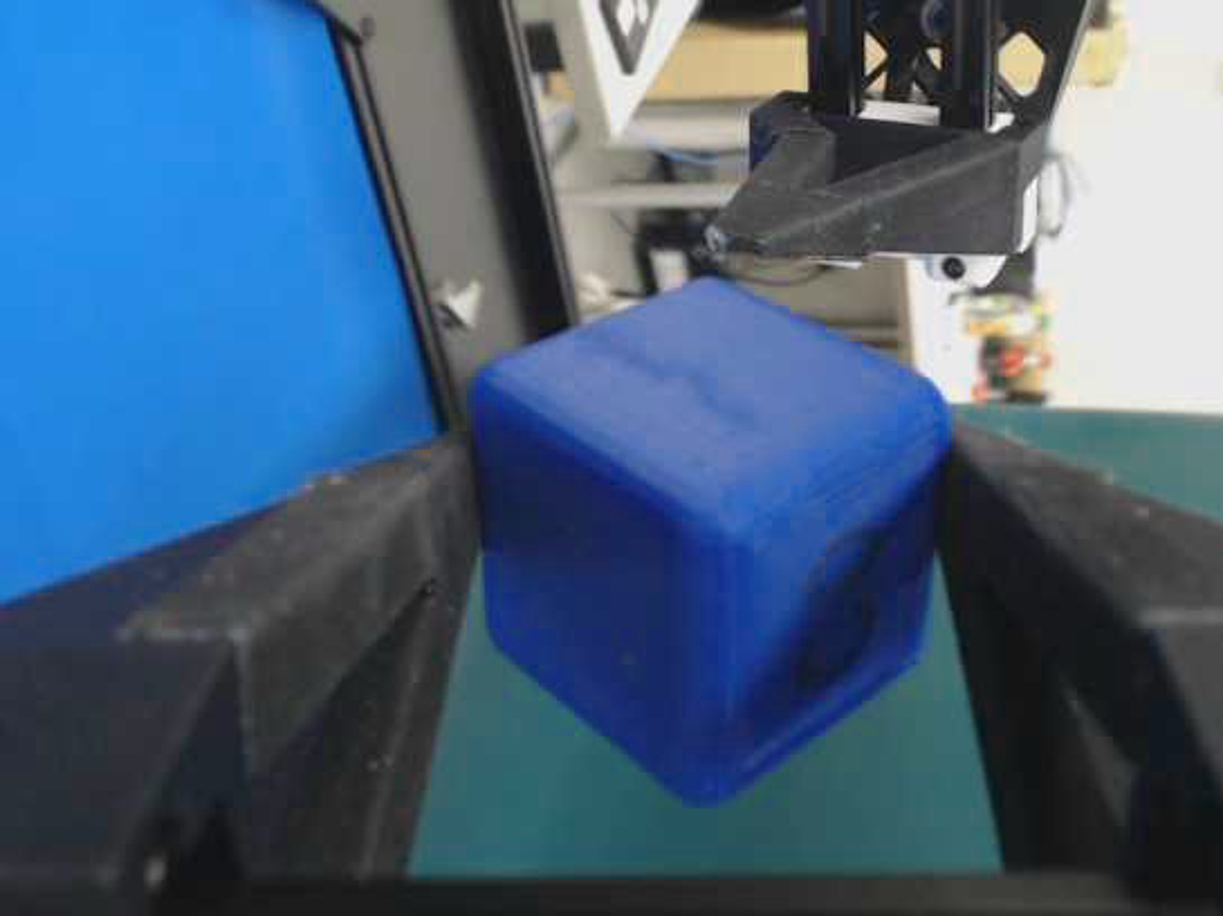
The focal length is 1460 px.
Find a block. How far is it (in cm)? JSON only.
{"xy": [707, 537], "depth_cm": 13.0}
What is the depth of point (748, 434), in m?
0.140
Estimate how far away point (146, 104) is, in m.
0.543
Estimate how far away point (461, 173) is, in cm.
77.1
